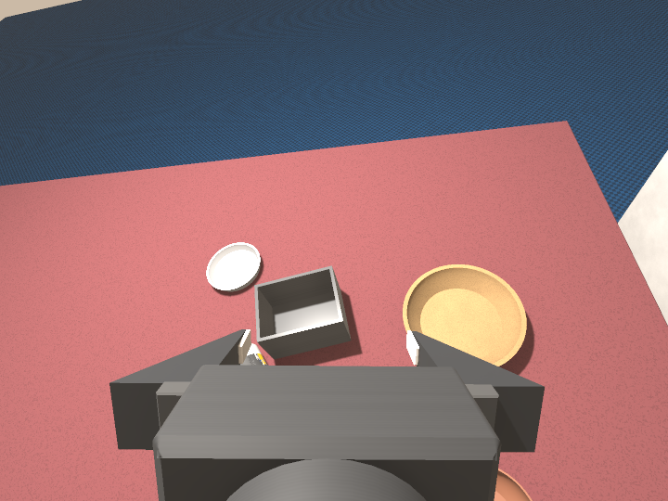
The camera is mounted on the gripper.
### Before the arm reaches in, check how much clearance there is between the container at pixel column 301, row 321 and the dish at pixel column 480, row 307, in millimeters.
66 mm

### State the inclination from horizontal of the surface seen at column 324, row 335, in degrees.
90 degrees

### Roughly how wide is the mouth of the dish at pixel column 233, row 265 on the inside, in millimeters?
77 mm

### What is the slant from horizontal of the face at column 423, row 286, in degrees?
60 degrees

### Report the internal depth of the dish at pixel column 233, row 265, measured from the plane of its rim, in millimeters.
10 mm

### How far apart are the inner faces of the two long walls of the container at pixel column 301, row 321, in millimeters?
68 mm

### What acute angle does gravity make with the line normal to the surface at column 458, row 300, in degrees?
0 degrees

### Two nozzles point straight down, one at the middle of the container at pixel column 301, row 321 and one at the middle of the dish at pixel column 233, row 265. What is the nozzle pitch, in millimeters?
149 mm

